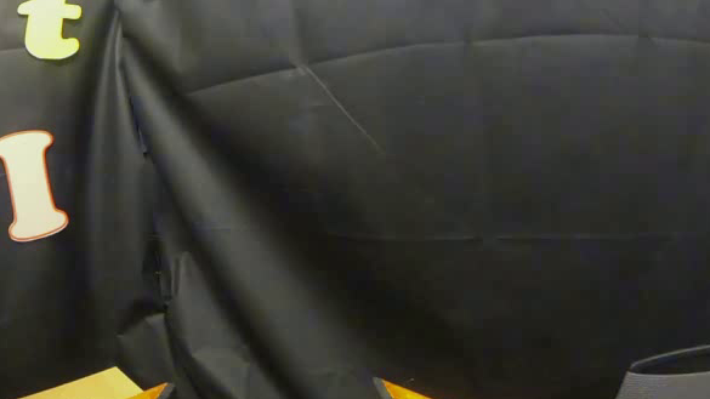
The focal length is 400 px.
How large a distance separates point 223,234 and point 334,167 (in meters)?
0.324

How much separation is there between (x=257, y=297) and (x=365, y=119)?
0.468 m

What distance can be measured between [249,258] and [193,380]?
1.471 feet

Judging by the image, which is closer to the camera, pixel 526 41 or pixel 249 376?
pixel 526 41

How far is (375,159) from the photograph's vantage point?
2.069 ft

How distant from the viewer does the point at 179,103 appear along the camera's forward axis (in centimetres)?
82.2

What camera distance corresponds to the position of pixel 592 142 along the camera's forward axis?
1.585 ft

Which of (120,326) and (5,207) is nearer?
(5,207)

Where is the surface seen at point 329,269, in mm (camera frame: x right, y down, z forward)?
(-45, 149, 714)

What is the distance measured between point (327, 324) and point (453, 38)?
626mm

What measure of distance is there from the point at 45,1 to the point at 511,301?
1.360m

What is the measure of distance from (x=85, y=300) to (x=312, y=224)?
0.652 m

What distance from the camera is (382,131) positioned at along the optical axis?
61.9cm

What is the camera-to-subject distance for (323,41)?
0.641 meters

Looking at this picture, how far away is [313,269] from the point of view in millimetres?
733

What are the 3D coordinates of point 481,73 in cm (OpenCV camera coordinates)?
(19.9, -21.6, 54.3)

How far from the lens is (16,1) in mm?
606

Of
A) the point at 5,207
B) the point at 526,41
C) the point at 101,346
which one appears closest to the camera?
the point at 526,41

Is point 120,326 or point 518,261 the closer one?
point 518,261

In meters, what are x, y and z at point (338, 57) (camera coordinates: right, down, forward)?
(-0.019, -0.279, 0.634)

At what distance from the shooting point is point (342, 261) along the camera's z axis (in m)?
0.694

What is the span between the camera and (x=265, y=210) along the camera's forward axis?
76.6 centimetres

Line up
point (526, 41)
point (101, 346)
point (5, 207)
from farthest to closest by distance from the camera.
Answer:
point (101, 346) > point (5, 207) > point (526, 41)
